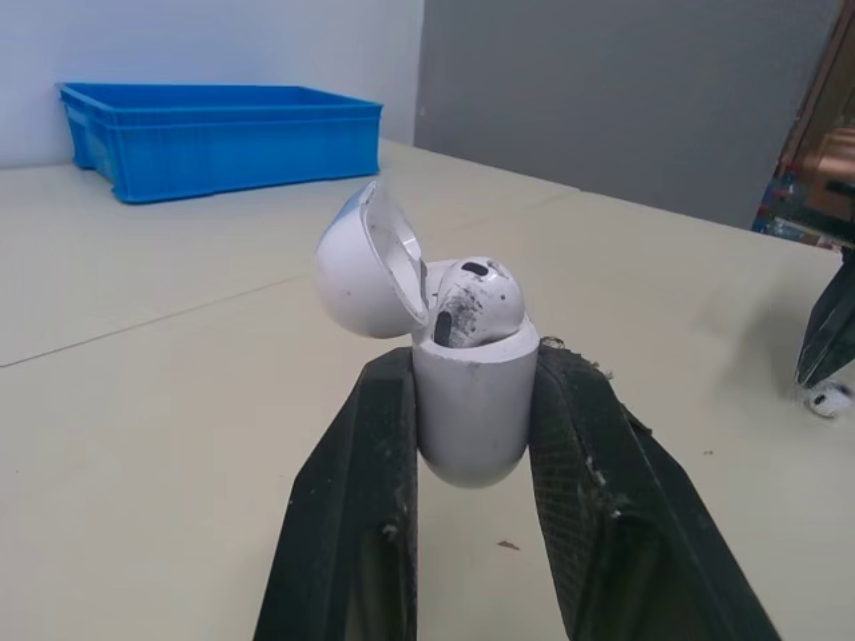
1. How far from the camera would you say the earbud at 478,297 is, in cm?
approx. 7.7 cm
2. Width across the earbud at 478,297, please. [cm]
approx. 1.3 cm
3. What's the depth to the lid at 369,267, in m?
approx. 0.075 m
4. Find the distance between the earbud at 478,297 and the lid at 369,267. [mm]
approx. 16 mm
